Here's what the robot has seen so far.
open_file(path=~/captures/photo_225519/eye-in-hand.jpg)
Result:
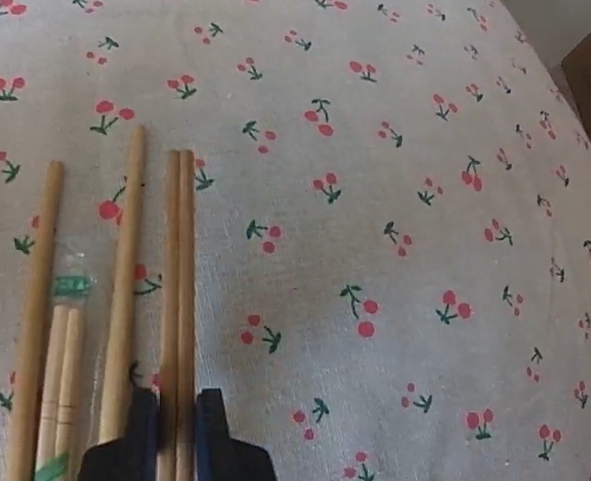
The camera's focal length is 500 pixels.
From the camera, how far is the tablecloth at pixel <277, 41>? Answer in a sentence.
The distance between the lens and the tablecloth at pixel <277, 41> is 20.2cm.

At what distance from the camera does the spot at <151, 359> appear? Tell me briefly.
Measured from the camera, the spot at <151, 359> is 13.6cm away.

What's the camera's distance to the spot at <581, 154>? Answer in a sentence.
The range from the camera to the spot at <581, 154> is 25.8cm.

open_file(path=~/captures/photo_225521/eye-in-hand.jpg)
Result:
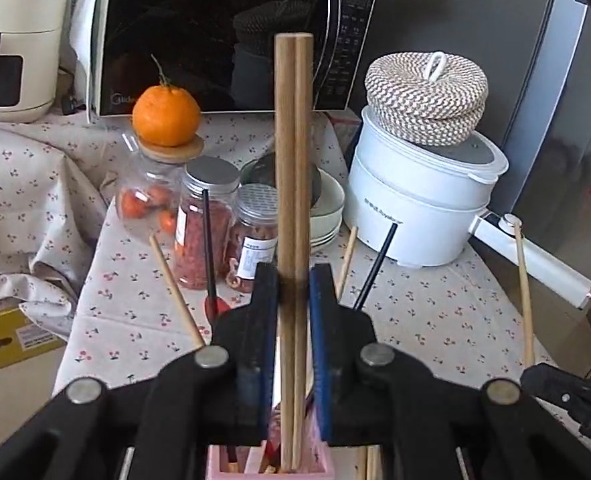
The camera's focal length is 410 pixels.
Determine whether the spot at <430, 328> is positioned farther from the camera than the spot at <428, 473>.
Yep.

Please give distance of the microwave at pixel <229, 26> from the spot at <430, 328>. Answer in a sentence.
The direct distance between the microwave at pixel <229, 26> and the spot at <430, 328> works out to 49.7cm.

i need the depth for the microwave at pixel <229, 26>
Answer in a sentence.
The camera sees the microwave at pixel <229, 26> at a depth of 52.2cm.

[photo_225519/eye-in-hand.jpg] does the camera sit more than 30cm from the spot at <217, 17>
Nope.

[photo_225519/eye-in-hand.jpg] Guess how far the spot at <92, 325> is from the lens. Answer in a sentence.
The distance between the lens and the spot at <92, 325> is 13.2cm.

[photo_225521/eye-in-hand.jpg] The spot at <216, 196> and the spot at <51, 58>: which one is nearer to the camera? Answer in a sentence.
When the spot at <216, 196> and the spot at <51, 58> are compared by distance to the camera, the closer is the spot at <216, 196>.

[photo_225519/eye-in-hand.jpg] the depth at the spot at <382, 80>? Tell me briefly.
The spot at <382, 80> appears at a camera distance of 21.6cm.

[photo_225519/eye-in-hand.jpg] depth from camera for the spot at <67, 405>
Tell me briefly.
The spot at <67, 405> appears at a camera distance of 11.8cm.

